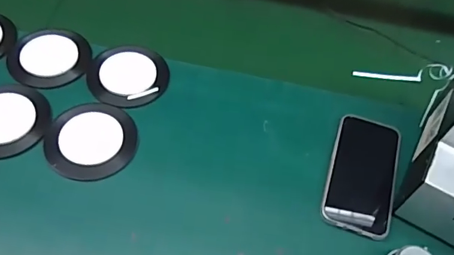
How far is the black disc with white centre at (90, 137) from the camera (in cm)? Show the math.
Opposite edges: (43, 141), (138, 141)
True size parallel to the image plane ≈ 10.6 cm
Size in the image = 138 − 43 = 95 px
Focal length ≈ 440 px
Depth = focal length × true size / size in the image = 440 × 10.6 / 95 = 49.1 cm
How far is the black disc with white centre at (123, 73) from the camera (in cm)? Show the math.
Opposite edges: (86, 77), (169, 77)
True size parallel to the image plane ≈ 10.6 cm
Size in the image = 169 − 86 = 83 px
Depth = focal length × true size / size in the image = 440 × 10.6 / 83 = 56.2 cm
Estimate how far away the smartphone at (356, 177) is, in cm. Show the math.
Opposite edges: (372, 120), (353, 231)
True size parallel to the image plane ≈ 12.8 cm
Size in the image = √((372 − 353)² + (231 − 120)²) = 113 px
Depth = focal length × true size / size in the image = 440 × 12.8 / 113 = 49.8 cm
